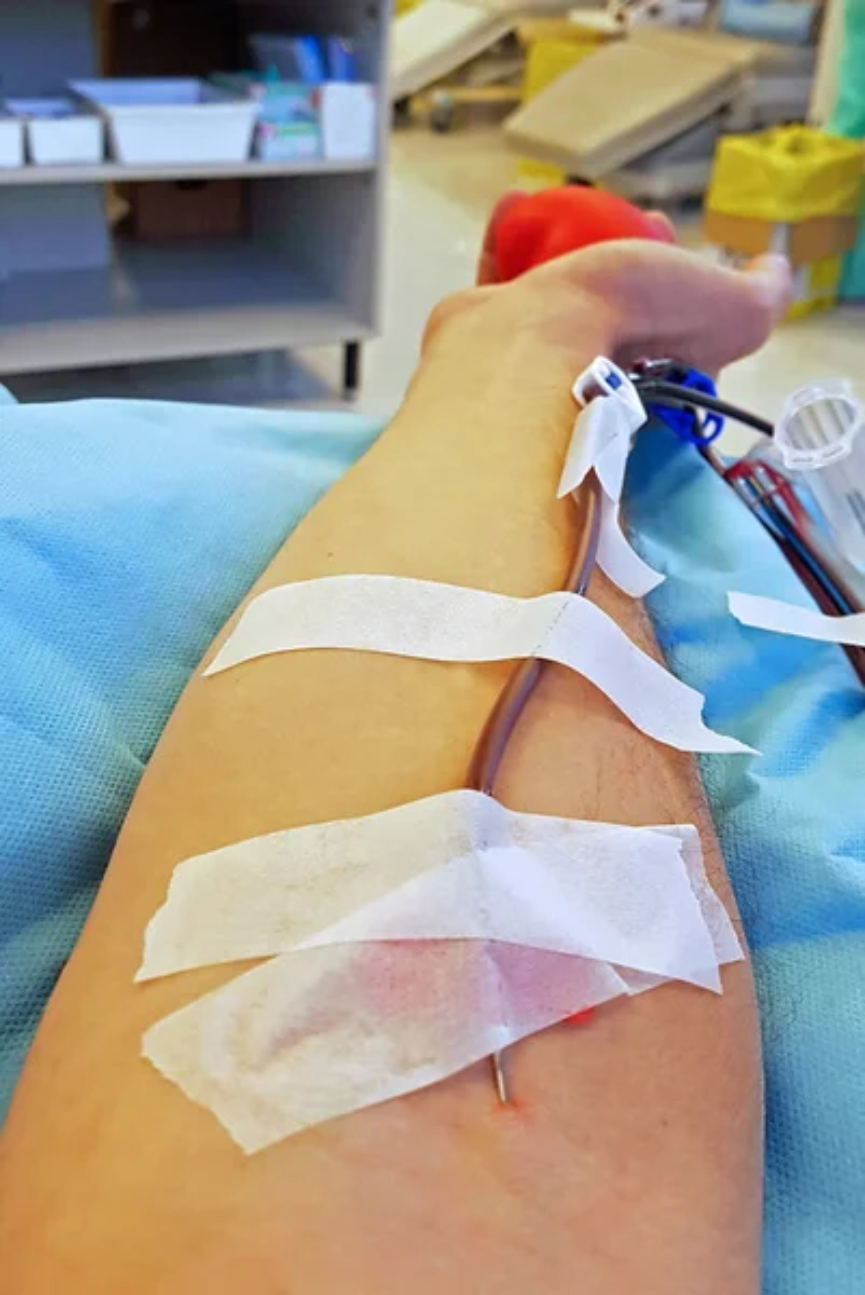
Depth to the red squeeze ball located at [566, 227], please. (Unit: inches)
~27.9 in.
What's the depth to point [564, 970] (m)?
~0.463 m.
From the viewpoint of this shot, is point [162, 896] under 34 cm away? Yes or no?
No.
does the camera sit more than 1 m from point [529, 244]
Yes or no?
No.
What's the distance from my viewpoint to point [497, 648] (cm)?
~51.4 cm.
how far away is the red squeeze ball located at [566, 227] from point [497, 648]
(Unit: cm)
~24.9 cm.
